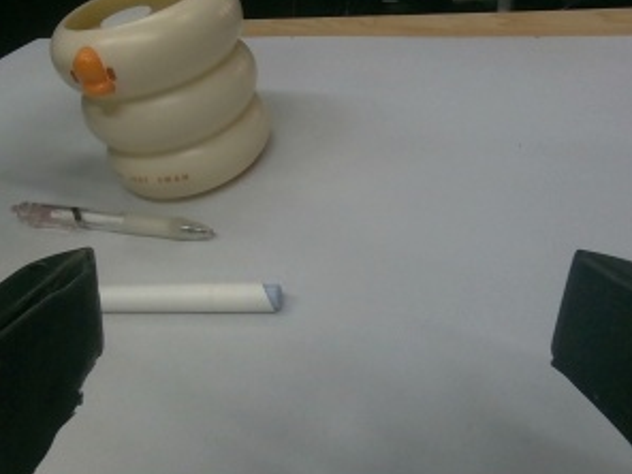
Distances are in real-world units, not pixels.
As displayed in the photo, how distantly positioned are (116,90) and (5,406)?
188 millimetres

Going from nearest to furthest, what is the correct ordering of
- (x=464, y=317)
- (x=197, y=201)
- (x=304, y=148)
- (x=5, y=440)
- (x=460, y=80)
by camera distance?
(x=5, y=440) < (x=464, y=317) < (x=197, y=201) < (x=304, y=148) < (x=460, y=80)

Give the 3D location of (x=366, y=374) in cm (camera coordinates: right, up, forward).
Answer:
(1.8, -5.1, 17.3)

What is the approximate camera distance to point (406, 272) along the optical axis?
204mm

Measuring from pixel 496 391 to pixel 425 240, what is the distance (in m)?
0.076

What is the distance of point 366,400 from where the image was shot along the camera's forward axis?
0.543 feet

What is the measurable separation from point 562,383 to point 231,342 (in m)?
0.121

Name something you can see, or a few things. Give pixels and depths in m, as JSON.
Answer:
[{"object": "pen", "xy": [116, 223], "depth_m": 0.258}, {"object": "white stick", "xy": [182, 299], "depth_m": 0.201}, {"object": "cream duck-shaped pot", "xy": [171, 95], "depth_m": 0.223}]

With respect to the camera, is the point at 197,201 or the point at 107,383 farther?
the point at 197,201

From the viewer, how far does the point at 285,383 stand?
0.175m

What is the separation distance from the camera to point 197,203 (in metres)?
0.265

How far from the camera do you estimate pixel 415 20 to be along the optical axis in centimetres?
45.5

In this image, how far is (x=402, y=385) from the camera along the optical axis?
0.167 m

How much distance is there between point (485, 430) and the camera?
152mm

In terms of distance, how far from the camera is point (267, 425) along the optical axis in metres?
0.164

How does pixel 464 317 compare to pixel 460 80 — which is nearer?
pixel 464 317

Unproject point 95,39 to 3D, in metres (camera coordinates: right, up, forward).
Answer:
(-0.102, 0.091, 0.206)

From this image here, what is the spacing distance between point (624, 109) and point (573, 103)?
0.024 m
